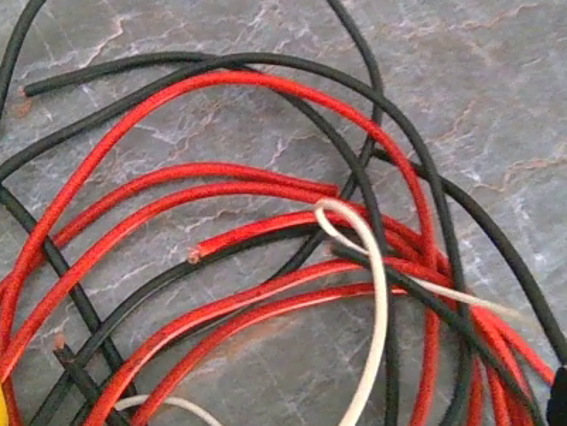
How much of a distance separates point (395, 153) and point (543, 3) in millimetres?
110

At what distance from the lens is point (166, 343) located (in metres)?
0.13

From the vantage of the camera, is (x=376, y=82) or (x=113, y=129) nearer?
(x=113, y=129)

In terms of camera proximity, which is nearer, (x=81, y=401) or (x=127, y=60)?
(x=81, y=401)

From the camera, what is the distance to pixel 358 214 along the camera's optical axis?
0.469ft

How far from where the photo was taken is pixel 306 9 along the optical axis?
178 mm

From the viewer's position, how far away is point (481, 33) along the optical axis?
0.20 meters

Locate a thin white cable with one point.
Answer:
[379,333]

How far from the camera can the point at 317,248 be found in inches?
6.08

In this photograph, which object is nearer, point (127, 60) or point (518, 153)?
point (127, 60)

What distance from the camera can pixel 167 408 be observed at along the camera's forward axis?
0.13m

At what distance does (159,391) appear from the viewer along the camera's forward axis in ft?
0.42

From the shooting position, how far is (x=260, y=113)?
0.532 feet

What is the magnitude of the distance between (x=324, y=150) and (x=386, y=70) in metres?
0.04

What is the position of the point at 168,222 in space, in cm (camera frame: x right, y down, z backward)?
(-3.0, 0.3, -14.5)

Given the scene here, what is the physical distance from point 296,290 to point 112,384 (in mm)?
52

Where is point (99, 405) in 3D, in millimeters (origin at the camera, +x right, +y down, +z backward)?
(-38, 40, -116)

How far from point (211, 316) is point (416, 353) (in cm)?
5.8
